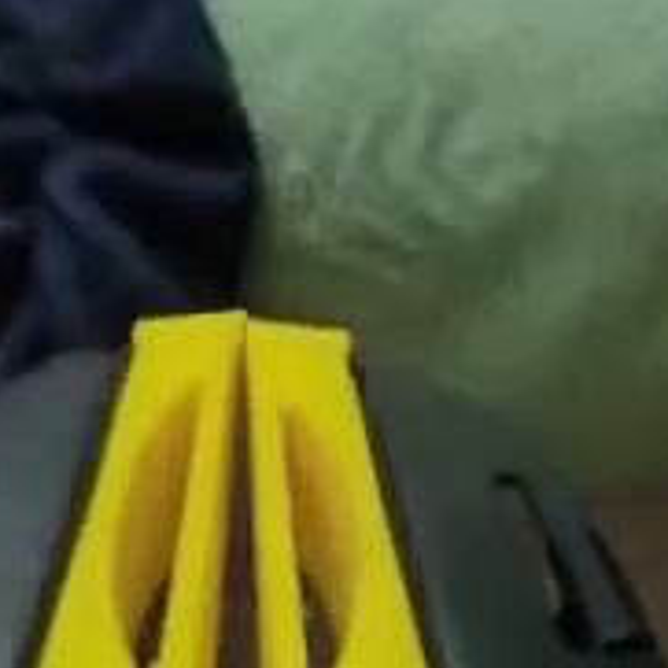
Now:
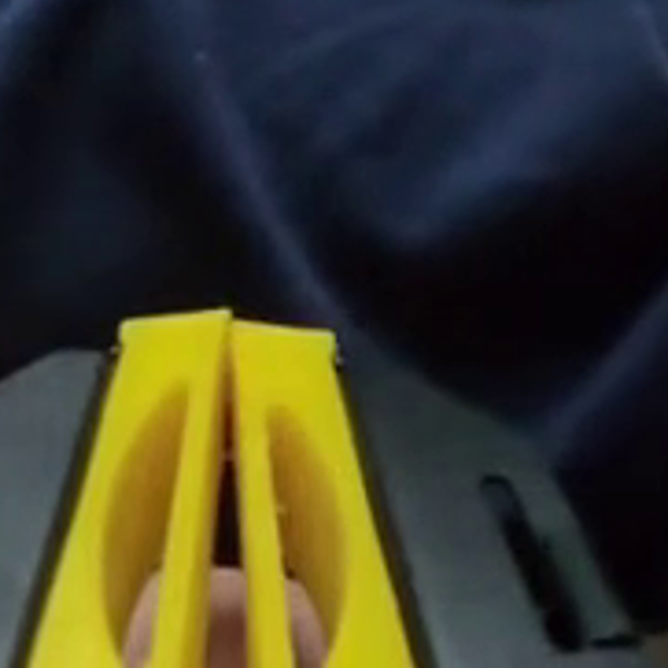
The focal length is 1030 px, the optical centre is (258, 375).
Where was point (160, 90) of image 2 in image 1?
out of view
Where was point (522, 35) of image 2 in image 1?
out of view
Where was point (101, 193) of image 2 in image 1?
out of view
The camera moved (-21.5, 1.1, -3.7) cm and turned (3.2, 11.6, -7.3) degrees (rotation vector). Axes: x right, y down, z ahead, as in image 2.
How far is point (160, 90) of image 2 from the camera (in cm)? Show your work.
Match in image 1: out of view, so can't triangulate
Depth by eye ≈ 23.8 cm
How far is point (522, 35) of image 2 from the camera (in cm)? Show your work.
Match in image 1: out of view, so can't triangulate
Depth by eye ≈ 24.7 cm
